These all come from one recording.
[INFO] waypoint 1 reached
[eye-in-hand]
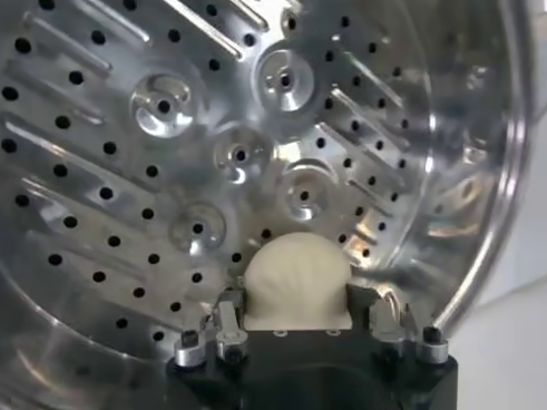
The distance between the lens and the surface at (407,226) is 27.5 cm.
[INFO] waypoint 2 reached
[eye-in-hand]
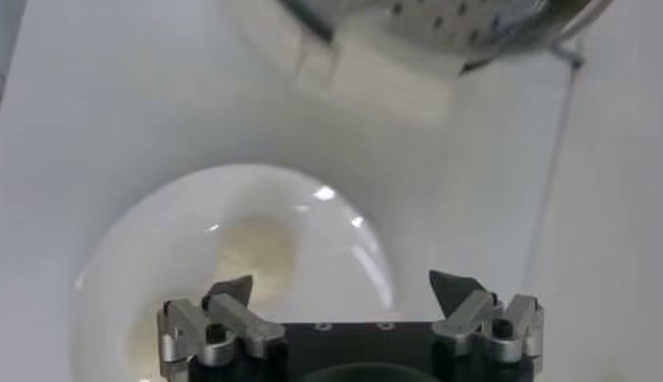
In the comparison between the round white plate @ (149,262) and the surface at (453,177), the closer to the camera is the round white plate @ (149,262).
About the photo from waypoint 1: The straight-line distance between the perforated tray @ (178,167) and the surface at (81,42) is 7.7 cm.
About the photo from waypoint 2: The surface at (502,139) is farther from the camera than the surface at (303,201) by 10.0 cm.
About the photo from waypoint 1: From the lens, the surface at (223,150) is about 22.1 cm away.
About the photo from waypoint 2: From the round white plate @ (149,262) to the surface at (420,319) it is 31.1 cm.
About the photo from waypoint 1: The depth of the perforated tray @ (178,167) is 21.4 cm.
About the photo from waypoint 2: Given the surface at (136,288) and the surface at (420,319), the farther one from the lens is the surface at (420,319).
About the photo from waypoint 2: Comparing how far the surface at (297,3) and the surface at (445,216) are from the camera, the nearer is the surface at (297,3).
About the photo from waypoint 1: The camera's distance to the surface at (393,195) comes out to 26.9 cm.
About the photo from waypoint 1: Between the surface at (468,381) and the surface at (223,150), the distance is 42.7 cm.
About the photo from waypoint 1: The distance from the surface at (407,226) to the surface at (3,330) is 25.6 cm.
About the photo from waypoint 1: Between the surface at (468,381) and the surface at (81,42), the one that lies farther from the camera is the surface at (468,381).
